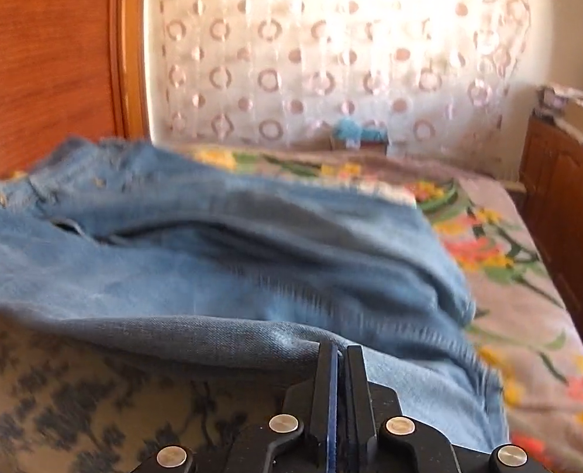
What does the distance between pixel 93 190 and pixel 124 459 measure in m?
0.324

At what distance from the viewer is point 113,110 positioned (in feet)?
4.266

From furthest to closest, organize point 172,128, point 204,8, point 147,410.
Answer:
point 172,128
point 204,8
point 147,410

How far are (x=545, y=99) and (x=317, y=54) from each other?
1.354 m

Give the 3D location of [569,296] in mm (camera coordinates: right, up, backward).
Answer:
(1217, -250, -1224)

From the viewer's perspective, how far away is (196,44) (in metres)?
2.009

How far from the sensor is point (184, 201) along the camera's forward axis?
35.1cm

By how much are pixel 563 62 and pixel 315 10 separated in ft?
4.968

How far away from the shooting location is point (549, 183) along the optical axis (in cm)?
151.3

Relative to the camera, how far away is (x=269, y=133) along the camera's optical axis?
220.1 centimetres

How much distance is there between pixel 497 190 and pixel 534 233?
71.2 centimetres

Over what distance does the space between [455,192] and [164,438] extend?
4.072 ft

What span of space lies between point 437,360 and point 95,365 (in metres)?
0.249

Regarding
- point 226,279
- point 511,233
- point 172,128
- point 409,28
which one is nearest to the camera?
point 226,279

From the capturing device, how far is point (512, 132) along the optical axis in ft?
5.927

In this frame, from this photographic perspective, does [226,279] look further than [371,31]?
No

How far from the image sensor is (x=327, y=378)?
0.094 meters

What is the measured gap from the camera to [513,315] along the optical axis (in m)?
0.622

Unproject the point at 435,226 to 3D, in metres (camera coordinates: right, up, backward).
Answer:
(0.411, 0.033, -0.974)

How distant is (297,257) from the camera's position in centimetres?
29.2

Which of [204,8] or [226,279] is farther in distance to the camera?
[204,8]

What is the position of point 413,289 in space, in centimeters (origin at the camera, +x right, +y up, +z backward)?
(9.6, -4.1, -27.0)

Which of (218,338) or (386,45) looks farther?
(386,45)
